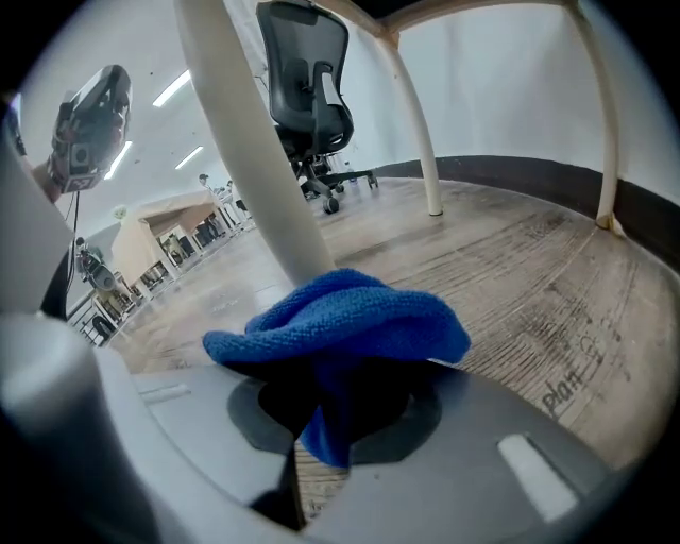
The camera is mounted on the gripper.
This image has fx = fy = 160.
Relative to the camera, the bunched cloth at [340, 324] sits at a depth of 2.6 in.
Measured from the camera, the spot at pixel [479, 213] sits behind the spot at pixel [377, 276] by 1.2 in.
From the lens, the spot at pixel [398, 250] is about 9.3 in away.
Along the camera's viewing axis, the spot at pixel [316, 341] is 2.5 in out.
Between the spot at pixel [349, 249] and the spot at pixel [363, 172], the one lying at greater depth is the spot at pixel [363, 172].
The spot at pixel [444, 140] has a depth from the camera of 16.0 in.
